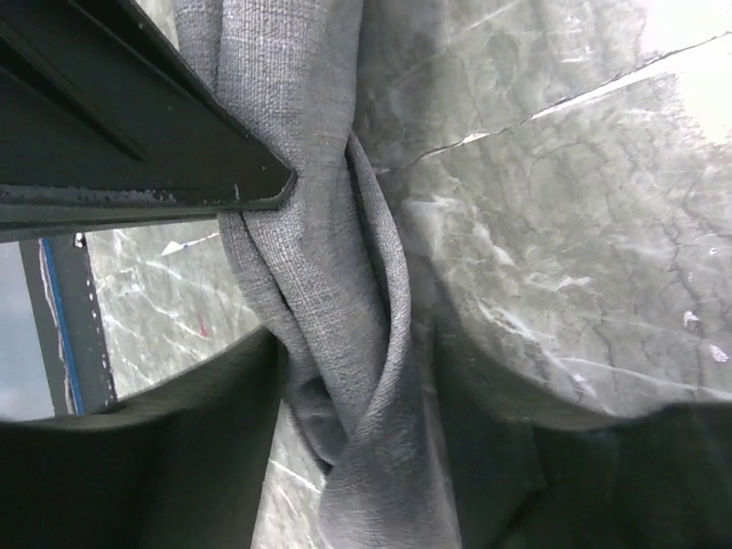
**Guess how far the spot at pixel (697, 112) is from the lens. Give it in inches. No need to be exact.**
5 inches.

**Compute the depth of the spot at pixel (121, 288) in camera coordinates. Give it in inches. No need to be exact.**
12 inches.

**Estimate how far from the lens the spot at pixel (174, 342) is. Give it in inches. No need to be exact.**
11 inches.

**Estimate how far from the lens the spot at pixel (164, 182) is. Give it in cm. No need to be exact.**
10 centimetres.

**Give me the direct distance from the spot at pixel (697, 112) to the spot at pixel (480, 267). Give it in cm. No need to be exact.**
7 centimetres.

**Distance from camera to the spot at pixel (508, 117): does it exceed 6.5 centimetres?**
Yes.

